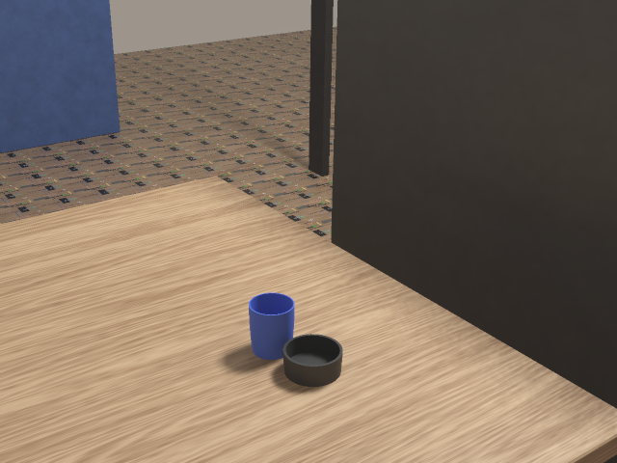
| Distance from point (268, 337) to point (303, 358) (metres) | 0.049 |
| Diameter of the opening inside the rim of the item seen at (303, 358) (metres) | 0.062 |
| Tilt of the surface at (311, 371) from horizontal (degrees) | 89 |
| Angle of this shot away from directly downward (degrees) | 66 |
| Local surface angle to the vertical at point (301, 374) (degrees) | 3 |
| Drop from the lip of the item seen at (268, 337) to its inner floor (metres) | 0.059 |
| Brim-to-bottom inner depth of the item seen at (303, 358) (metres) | 0.022 |
